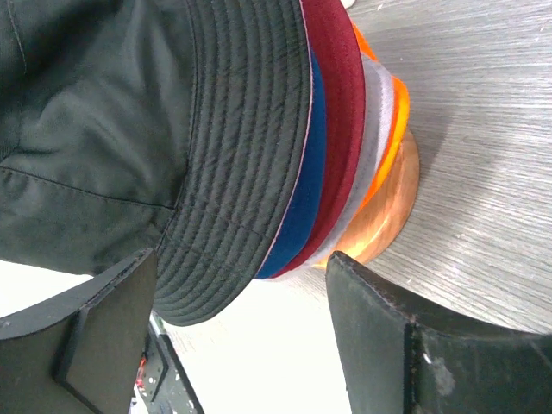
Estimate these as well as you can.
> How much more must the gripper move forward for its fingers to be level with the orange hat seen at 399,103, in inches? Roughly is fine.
about 4 in
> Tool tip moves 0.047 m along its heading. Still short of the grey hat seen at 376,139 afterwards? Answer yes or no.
yes
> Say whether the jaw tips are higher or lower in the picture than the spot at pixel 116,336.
higher
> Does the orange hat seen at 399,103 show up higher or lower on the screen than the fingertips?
higher
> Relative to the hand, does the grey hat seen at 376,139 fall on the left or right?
right
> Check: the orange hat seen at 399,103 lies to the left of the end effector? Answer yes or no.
no
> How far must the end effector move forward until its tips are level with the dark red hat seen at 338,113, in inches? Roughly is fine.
about 3 in
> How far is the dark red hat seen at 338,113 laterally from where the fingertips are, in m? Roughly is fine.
right: 0.05 m
